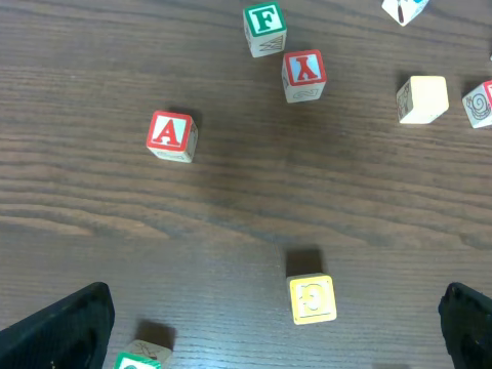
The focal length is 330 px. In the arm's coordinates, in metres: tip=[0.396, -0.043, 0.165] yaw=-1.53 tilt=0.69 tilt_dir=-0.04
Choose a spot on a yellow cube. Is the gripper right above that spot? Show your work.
Yellow cube: pixel (312, 298)
Going straight down, the gripper lands at: (257, 277)
Gap right in the picture ≈ 0.038 m
Gap up in the picture ≈ -0.013 m
Picture right, in the arm's axes = (cos(yaw), sin(yaw)) = (cos(-1.53), sin(-1.53)) = (0.041, -0.999)
Picture up, in the arm's axes = (-sin(yaw), cos(yaw)) = (0.999, 0.041)
Move = gap right * picture right + gap up * picture up = 0.038 * (0.041, -0.999) + (-0.013) * (0.999, 0.041) = (-0.011, -0.038) m
Target = tip + move = (0.396, -0.043) + (-0.011, -0.038) = (0.385, -0.081) m
Distance to move = sqrt((-0.011)^2 + (-0.038)^2) = 0.040 m
Lined up (within 0.02 m)? 0.040 >= 0.02, so no
